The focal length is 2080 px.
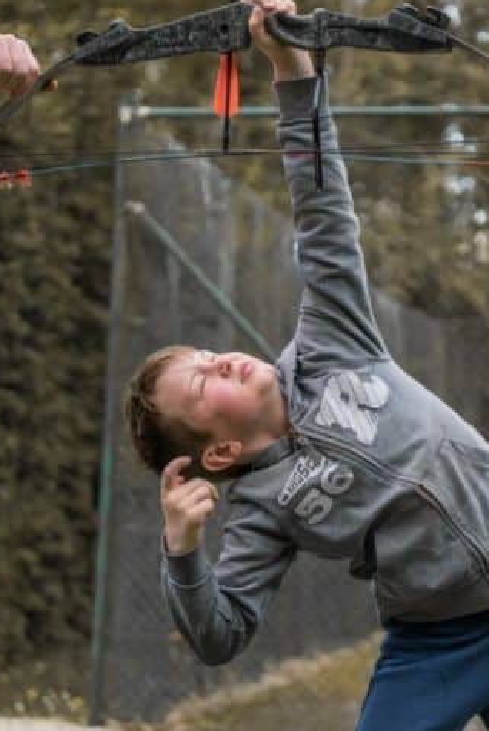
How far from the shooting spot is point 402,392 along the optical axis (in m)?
3.61

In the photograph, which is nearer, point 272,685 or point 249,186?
point 272,685

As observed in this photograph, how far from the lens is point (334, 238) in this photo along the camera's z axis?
371 cm

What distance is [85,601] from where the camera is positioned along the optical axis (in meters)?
11.0

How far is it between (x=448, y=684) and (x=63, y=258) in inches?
289

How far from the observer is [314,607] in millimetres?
10606

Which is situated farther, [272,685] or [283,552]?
[272,685]

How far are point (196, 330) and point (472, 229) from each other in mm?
6899

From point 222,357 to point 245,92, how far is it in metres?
11.3

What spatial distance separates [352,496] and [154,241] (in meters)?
5.58

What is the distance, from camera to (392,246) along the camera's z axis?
1463 centimetres

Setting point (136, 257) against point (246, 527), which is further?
point (136, 257)

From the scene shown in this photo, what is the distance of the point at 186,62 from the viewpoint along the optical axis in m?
15.0

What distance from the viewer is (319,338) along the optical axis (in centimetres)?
370

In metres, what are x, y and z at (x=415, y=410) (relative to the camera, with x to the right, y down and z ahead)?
(0.30, 0.08, 3.57)

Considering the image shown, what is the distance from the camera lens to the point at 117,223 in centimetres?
887

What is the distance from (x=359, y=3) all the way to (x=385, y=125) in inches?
36.0

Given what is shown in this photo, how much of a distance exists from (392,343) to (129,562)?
3.04m

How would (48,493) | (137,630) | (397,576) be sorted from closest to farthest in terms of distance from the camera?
(397,576)
(137,630)
(48,493)

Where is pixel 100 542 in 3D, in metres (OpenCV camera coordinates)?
(-0.61, 0.75, 8.81)

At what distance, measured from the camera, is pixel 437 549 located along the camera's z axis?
3471 mm

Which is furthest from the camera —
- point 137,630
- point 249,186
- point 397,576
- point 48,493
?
point 249,186

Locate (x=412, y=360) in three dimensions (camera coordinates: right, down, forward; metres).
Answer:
(0.94, -0.03, 11.56)
